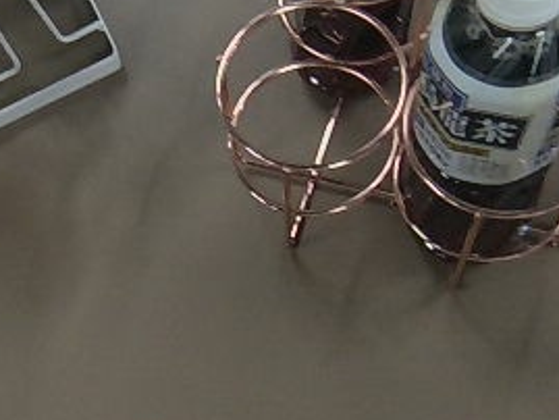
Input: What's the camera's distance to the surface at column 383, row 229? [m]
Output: 0.544 m
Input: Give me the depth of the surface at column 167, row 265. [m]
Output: 0.549 m
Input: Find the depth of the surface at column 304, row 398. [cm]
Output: 51.1 cm
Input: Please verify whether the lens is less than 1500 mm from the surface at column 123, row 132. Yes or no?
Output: yes
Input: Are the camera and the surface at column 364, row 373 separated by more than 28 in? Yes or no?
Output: no
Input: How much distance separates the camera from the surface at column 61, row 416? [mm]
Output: 519 mm
